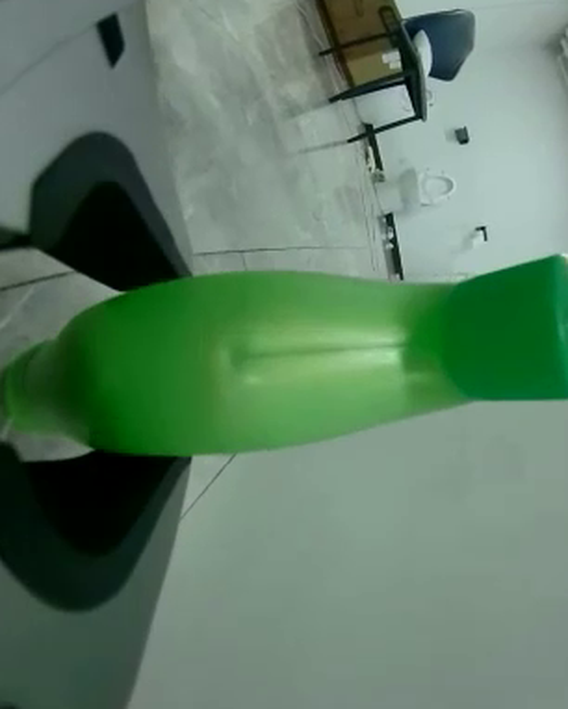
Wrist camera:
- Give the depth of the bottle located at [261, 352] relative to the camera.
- 0.075 m
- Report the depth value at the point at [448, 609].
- 0.095 m
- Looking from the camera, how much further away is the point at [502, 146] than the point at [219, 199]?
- 1.867 m
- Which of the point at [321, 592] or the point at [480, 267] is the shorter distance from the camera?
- the point at [321, 592]
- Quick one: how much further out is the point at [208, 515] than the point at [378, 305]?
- 0.148 m
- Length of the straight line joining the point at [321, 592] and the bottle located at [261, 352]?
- 0.153 m
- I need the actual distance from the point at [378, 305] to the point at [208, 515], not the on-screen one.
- 0.237 m
